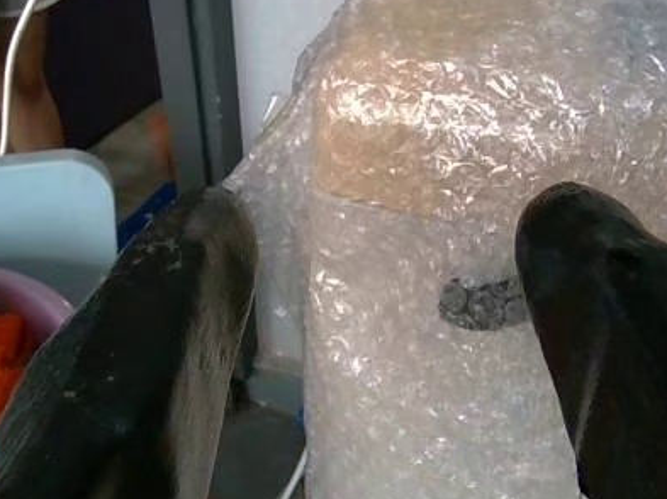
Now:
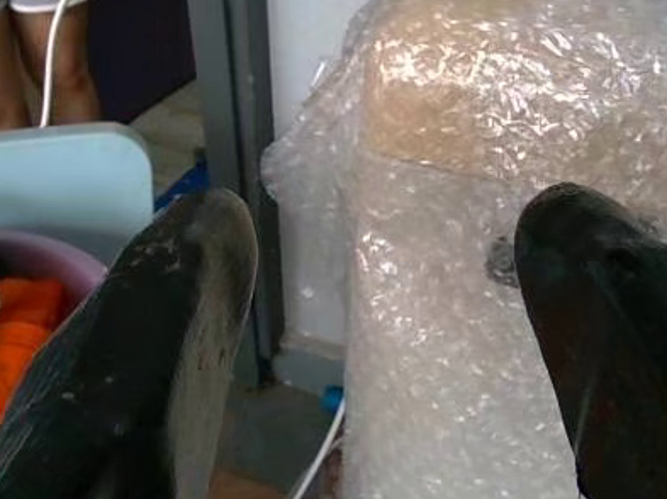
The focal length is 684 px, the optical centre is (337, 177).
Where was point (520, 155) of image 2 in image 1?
[468, 197]
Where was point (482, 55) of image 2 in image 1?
[428, 95]
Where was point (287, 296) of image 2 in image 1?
[260, 316]
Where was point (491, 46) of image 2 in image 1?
[437, 86]
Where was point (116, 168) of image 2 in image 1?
[77, 196]
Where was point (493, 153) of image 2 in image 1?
[441, 195]
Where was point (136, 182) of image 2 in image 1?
[98, 210]
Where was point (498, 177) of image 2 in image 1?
[447, 219]
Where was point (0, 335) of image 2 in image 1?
out of view
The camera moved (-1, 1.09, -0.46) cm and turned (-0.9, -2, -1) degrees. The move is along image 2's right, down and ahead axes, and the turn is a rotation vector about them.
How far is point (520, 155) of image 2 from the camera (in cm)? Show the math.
Match in image 1: (468, 197)
Lens distortion: small
With the camera's turn undone = (468, 197) rotated by (0.9, 2, 1) degrees = (493, 189)
Parallax in y = 189 - 155 = 34 px
Pixels from centre = 189 - 177 = 12 px
Depth = (focal length * move down - pixels from centre * move ahead) / parallax = (684 * 1.09 - 12 * (-0.46)) / 34 = (745.56 - (-5.52)) / 34 = 751.08 / 34 = 22.1 cm
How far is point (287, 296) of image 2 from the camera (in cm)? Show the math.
Match in image 1: (260, 316)
Lens distortion: small
With the camera's turn undone = (260, 316) rotated by (0.9, 2, 1) degrees = (282, 303)
Parallax in y = 303 - 296 = 7 px, too small to triangulate
Estimated depth: about 108.0 cm
